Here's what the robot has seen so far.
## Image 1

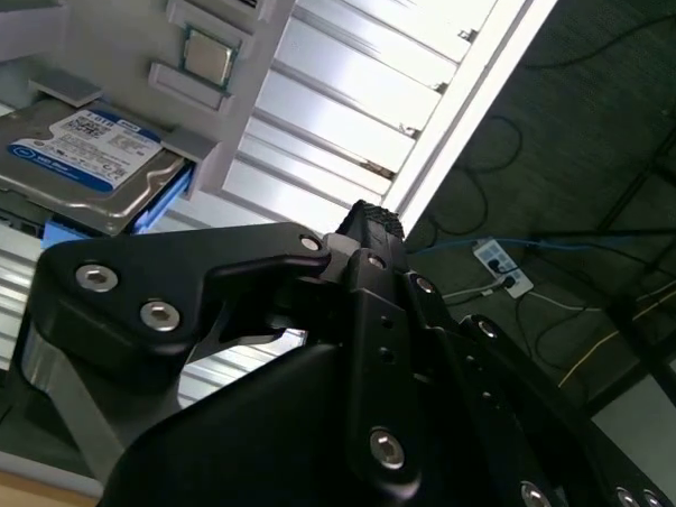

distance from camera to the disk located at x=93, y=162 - 275 mm.
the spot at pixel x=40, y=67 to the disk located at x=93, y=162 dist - 127 mm.
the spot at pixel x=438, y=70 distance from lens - 329 mm.
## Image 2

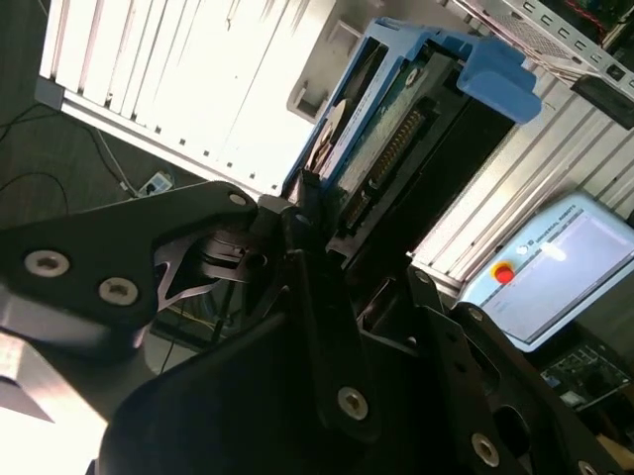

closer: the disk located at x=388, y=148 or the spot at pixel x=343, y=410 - The spot at pixel x=343, y=410.
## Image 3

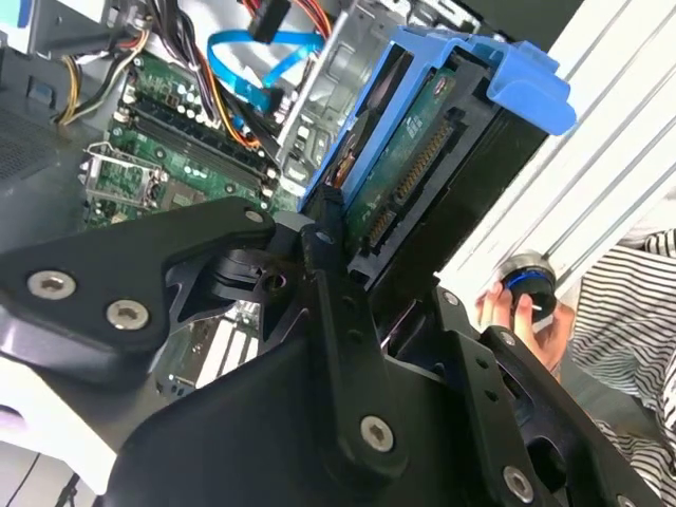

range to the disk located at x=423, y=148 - 108 mm.
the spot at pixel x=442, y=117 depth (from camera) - 104 mm.
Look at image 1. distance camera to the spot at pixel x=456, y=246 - 1352 mm.
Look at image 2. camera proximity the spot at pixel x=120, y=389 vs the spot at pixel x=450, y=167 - The spot at pixel x=120, y=389.
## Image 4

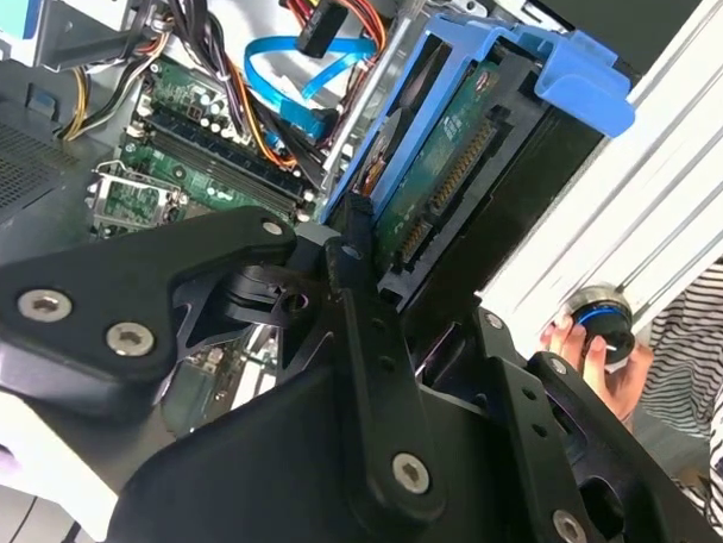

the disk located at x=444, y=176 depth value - 112 mm.
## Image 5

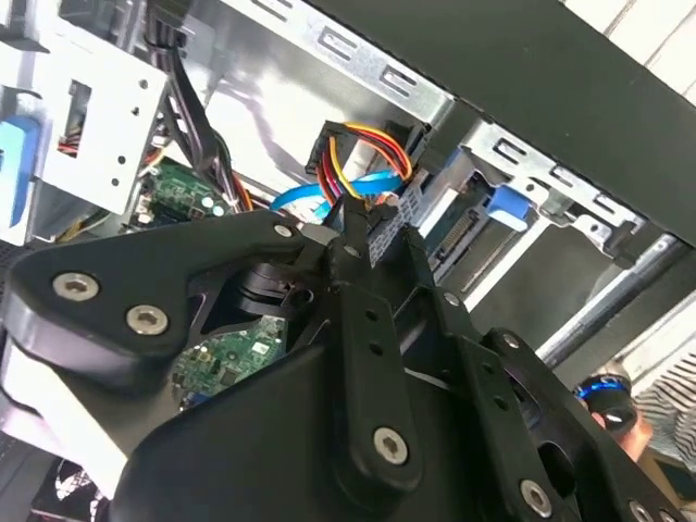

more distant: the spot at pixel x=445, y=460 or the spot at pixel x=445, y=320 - The spot at pixel x=445, y=320.
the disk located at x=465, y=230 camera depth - 186 mm.
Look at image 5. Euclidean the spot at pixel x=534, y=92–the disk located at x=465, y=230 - 65 mm.
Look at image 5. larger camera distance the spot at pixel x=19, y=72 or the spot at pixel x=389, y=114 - The spot at pixel x=389, y=114.
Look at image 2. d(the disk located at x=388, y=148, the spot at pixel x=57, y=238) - 85 mm.
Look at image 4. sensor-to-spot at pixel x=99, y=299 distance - 70 mm.
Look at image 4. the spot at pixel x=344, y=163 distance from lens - 268 mm.
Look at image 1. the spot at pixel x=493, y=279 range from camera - 1401 mm.
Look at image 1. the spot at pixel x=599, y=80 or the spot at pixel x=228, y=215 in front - The spot at pixel x=228, y=215.
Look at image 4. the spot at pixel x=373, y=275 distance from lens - 116 mm.
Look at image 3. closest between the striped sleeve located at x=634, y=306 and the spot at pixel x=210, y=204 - The spot at pixel x=210, y=204.
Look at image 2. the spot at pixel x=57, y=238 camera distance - 72 mm.
